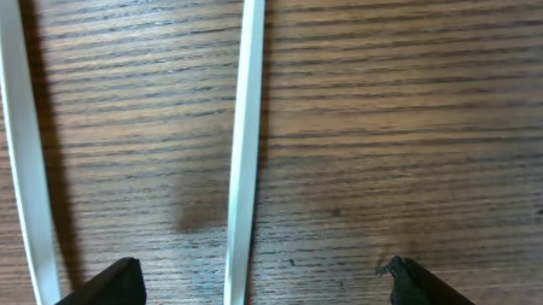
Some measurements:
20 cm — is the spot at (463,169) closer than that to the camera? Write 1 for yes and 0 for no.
1

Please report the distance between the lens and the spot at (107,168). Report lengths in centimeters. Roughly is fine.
11 cm.

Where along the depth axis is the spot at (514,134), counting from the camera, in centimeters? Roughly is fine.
9 cm.

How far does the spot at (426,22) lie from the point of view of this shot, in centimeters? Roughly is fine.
9 cm.

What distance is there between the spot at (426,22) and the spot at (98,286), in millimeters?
90 mm.

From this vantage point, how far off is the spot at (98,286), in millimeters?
77 mm.

